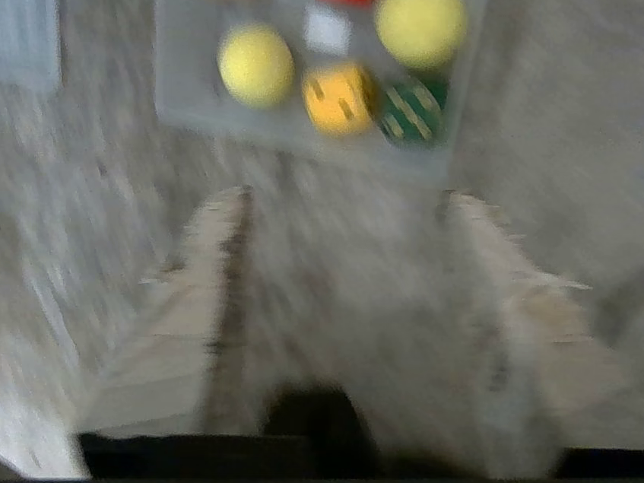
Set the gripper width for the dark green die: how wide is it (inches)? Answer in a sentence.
For the dark green die, the width is 2.0 in.

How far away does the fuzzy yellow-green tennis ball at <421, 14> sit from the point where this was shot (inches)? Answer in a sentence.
The distance between the camera and the fuzzy yellow-green tennis ball at <421, 14> comes out to 14.8 in.

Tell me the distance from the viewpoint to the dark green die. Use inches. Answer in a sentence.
The z-distance from the camera to the dark green die is 15.8 in.

